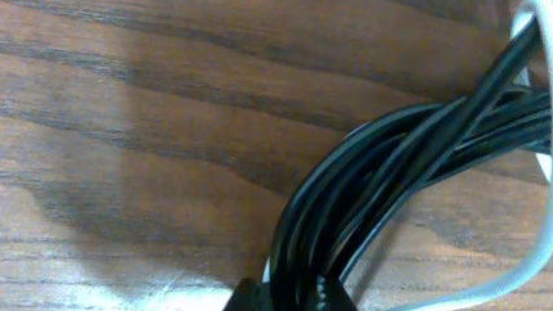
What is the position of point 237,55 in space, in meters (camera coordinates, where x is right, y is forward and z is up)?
(-0.008, 0.088, 0.021)

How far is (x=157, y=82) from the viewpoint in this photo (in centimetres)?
8.8

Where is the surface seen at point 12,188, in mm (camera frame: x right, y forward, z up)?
(-56, 90, -7)

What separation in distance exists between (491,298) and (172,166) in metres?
0.085

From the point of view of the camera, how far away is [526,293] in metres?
0.108

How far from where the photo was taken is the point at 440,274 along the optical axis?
10.5 cm

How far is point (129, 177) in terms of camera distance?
92 mm

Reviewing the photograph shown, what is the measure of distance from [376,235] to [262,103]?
1.66 inches

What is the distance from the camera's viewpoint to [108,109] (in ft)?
0.290

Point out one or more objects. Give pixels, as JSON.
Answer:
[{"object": "black strands", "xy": [418, 149]}]

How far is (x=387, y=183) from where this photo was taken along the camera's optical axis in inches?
3.43

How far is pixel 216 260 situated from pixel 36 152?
45 millimetres

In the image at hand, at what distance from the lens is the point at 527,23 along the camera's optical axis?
8.1cm

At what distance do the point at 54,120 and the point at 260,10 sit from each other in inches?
1.90

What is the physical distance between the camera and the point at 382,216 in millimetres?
89
